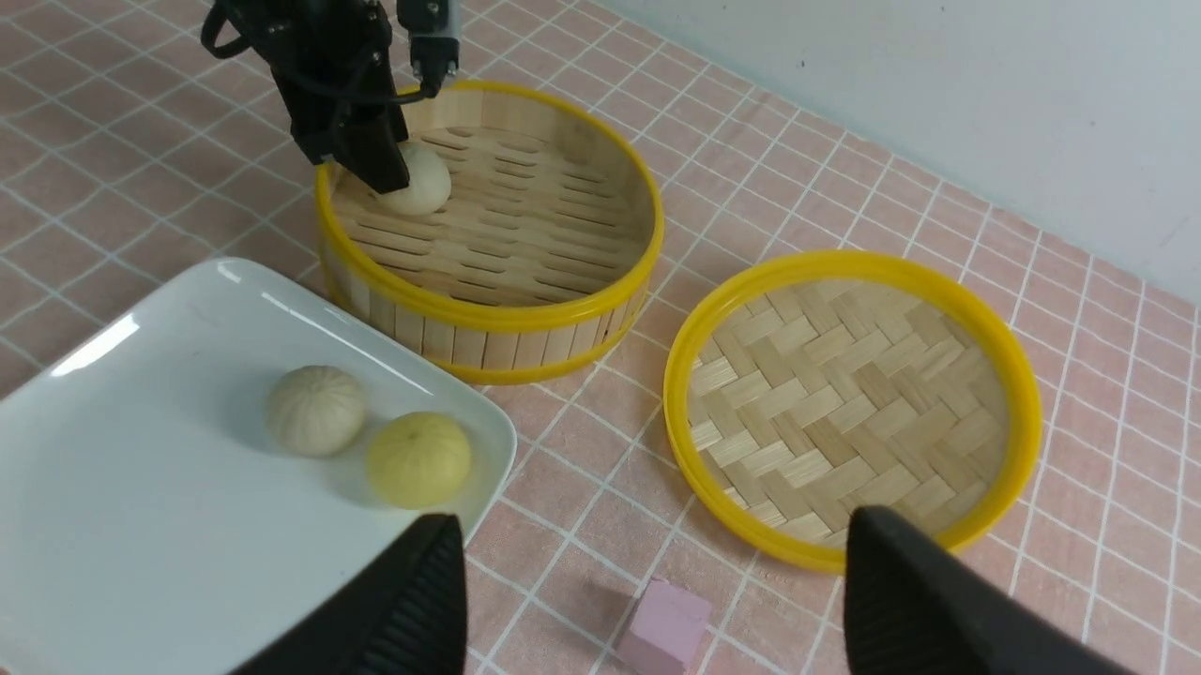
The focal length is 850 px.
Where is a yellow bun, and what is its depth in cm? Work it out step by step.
Pixel: (418, 451)
Edges: (368, 477), (468, 444)
Span in pixels = √((468 - 368)² + (477 - 444)²) = 105 px
Actual span ≈ 5.5 cm
Distance = focal length · actual span / span in pixels = 850 · 5.5 / 105 = 44.5 cm
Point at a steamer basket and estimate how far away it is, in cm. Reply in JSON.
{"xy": [502, 279], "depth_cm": 56.3}
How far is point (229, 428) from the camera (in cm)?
47.5
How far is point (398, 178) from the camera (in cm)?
52.2
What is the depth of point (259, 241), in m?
0.572
